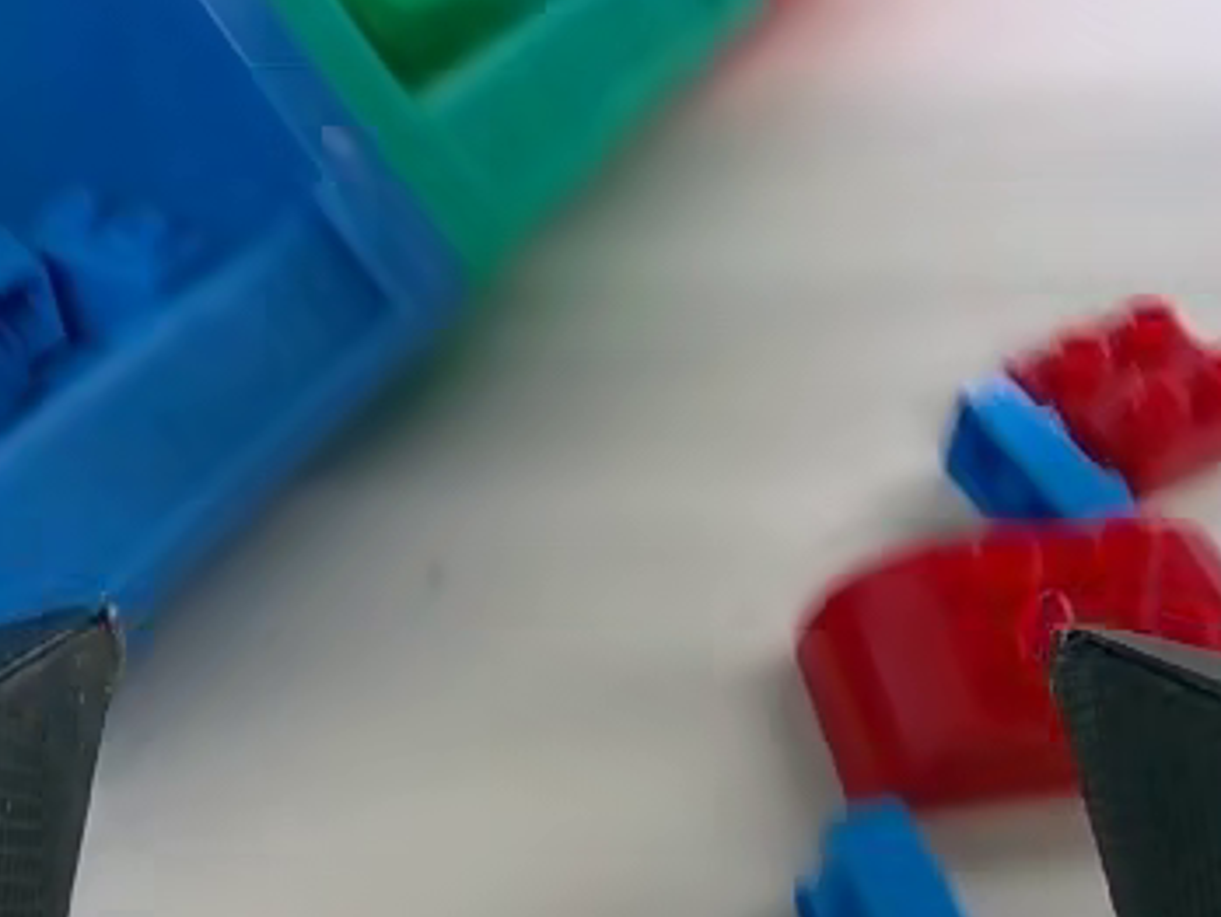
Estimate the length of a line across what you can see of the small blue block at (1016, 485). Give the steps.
True size ≈ 1.7 cm
Edge pixels: (987, 515), (1066, 436)
Apparent size = √((1066 - 987)² + (515 - 436)²) = 112 px
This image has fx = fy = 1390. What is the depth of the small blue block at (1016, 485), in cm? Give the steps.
Distance from the camera = focal length × true size / apparent size = 1390 × 1.7 / 112 = 21.1 cm
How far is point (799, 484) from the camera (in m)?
0.22
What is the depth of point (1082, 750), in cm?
9.9
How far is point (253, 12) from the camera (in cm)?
20.3
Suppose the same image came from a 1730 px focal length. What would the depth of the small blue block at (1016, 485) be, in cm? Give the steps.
Distance from the camera = focal length × true size / apparent size = 1730 × 1.7 / 112 = 26.3 cm
